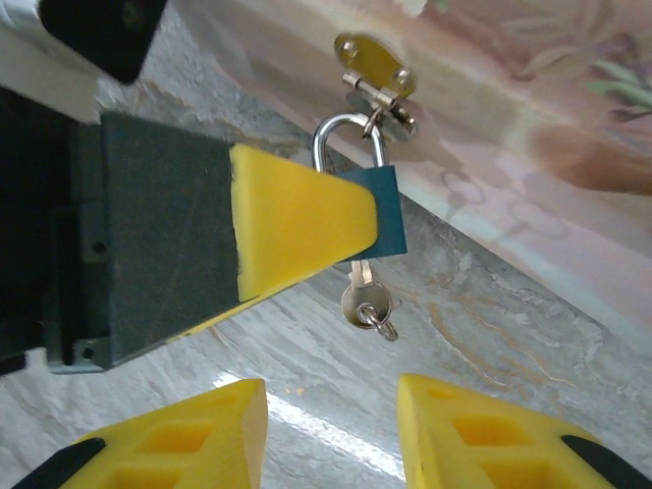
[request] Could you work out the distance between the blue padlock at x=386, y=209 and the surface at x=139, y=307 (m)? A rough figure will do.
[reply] 0.07 meters
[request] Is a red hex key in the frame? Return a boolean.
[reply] false
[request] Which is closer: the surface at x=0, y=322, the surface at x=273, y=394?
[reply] the surface at x=0, y=322
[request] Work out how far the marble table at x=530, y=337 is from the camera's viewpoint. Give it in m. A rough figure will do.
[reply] 0.18 meters
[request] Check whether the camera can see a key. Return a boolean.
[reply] true
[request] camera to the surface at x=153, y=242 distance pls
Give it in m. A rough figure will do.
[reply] 0.09 meters
